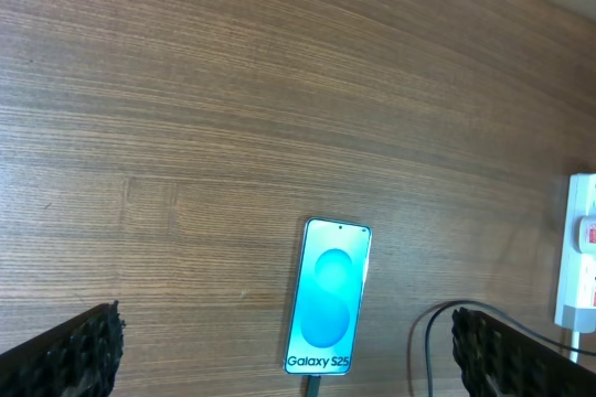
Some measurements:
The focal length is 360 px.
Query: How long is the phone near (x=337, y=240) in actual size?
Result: That's around 0.145 metres.
